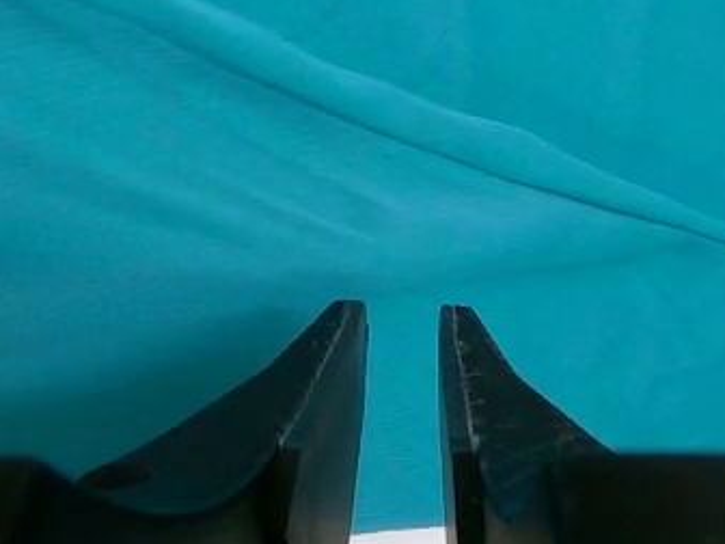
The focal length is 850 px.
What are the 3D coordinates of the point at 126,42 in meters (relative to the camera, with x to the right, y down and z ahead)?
(-0.040, -0.039, 0.145)

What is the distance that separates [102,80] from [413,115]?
2.53 inches

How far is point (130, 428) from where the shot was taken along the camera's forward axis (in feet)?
0.527

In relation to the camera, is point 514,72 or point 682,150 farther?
point 682,150

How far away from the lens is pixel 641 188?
223 millimetres

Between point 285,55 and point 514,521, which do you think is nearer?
point 514,521

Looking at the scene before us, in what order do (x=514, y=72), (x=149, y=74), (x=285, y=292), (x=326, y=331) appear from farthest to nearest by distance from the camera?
(x=514, y=72)
(x=285, y=292)
(x=149, y=74)
(x=326, y=331)

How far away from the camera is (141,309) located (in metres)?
0.157

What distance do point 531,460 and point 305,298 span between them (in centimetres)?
10.0

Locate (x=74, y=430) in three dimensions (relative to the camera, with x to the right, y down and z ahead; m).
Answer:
(-0.050, 0.028, 0.155)

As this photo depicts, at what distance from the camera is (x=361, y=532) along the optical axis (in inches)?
7.81

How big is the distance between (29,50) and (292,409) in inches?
3.09

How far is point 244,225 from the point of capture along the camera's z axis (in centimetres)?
16.4

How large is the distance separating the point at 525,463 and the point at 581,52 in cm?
15.1

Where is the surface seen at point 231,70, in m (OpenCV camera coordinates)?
(-0.024, -0.037, 0.156)

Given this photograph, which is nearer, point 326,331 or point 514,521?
point 514,521

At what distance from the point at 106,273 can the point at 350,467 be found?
0.188 feet

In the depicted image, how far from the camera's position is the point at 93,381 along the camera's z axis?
6.09 inches

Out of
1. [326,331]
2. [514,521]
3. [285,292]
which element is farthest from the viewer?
[285,292]

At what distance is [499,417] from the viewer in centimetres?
9.2

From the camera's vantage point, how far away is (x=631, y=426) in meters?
0.248

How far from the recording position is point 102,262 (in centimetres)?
15.1

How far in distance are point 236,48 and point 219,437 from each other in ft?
0.286
